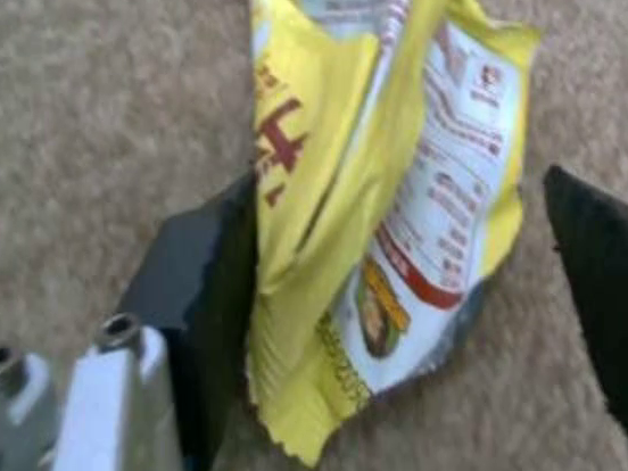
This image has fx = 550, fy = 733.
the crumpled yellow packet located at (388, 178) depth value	11.4 centimetres.
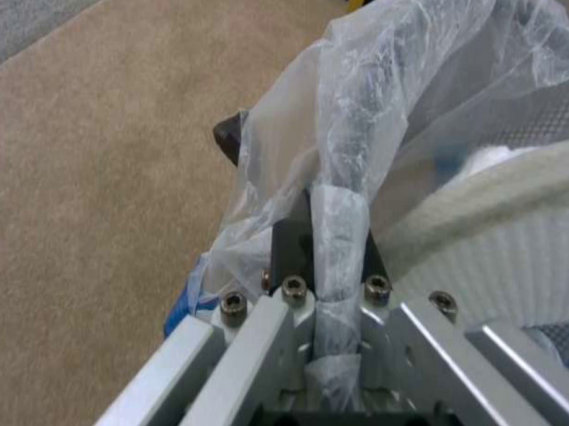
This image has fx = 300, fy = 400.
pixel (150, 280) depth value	39.4 centimetres.
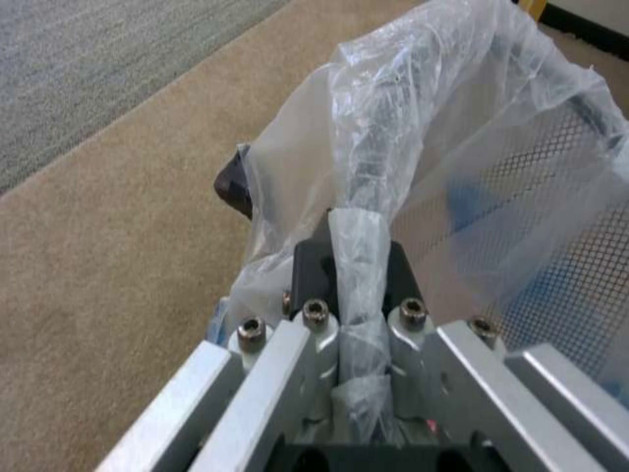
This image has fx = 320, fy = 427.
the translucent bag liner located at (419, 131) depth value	12.1 centimetres.
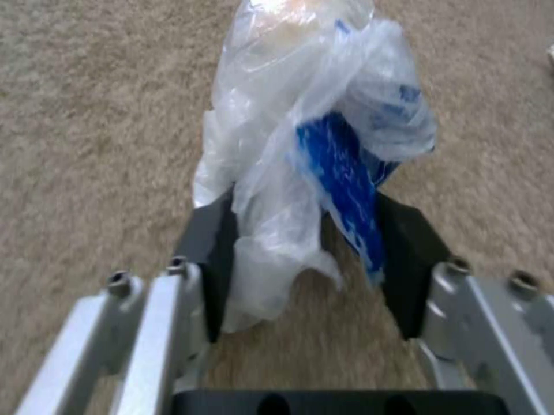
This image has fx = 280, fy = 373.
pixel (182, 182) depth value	16.9 centimetres.
